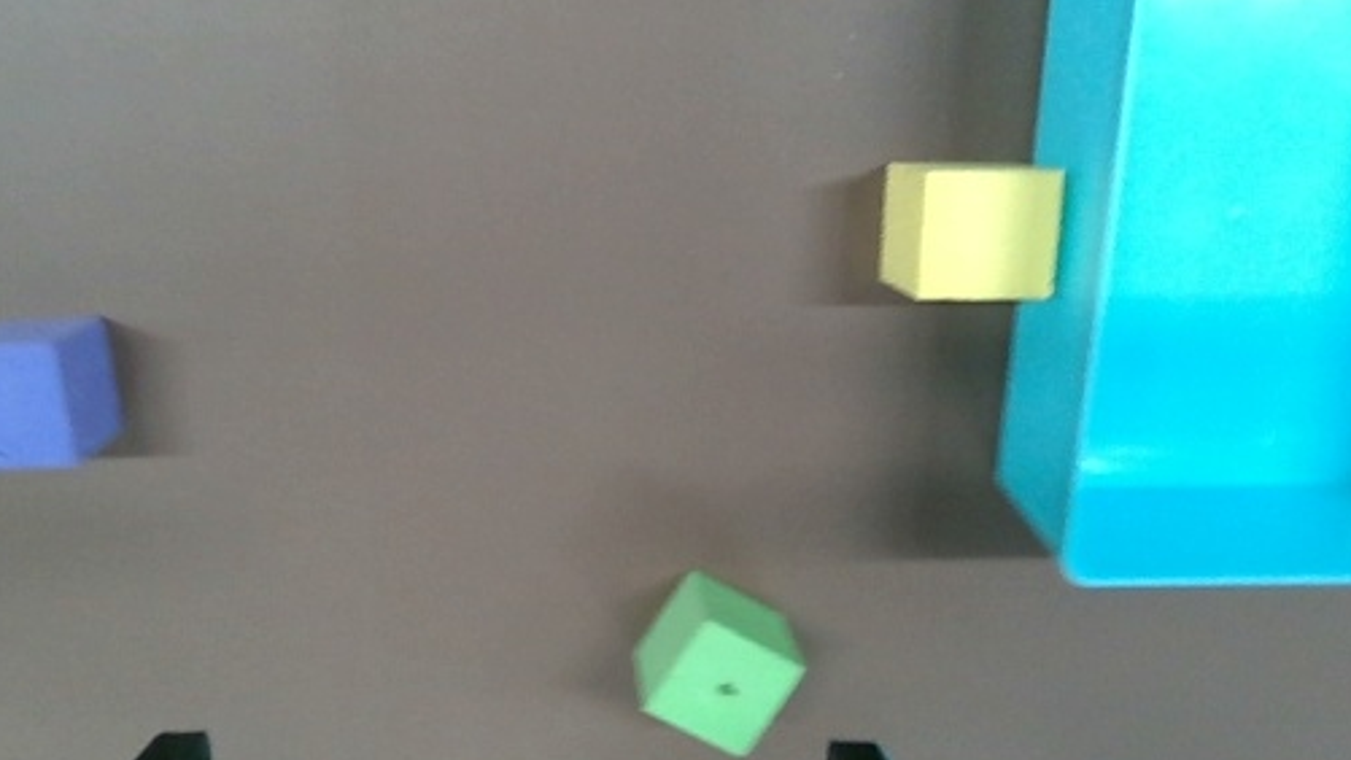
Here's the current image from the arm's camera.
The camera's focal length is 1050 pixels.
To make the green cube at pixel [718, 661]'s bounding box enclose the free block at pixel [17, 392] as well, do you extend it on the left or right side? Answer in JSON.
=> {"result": "left"}
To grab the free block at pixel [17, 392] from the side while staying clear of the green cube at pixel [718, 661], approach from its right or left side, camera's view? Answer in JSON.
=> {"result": "left"}
